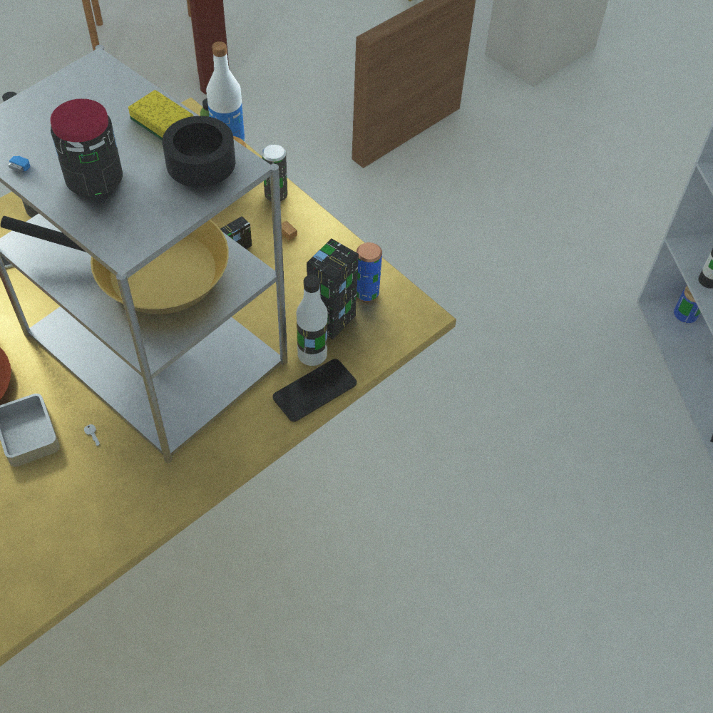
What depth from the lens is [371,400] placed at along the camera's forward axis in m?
3.000

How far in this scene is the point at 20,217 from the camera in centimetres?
218.6

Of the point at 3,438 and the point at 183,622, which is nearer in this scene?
the point at 3,438

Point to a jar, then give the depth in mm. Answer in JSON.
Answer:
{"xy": [86, 147], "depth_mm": 1408}

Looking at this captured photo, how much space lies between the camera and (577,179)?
3.591 metres

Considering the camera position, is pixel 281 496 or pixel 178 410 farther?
pixel 281 496

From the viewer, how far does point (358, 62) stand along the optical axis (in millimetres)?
3245

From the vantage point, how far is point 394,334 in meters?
2.027

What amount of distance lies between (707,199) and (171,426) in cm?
182.2

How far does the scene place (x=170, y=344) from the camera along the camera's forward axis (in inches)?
65.24

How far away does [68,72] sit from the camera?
1662 mm

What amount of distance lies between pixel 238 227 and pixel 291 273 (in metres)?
0.150

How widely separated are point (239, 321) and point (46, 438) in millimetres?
452

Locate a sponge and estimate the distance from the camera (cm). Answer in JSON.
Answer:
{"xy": [157, 113], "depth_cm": 157.0}

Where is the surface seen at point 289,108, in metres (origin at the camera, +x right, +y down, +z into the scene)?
(-0.260, -0.957, 3.769)

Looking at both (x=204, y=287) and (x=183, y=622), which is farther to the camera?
(x=183, y=622)

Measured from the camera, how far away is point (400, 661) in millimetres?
2533

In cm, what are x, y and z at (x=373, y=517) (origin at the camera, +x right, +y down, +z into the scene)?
(4.8, 45.8, 276.9)

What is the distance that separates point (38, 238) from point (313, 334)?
1.763 ft
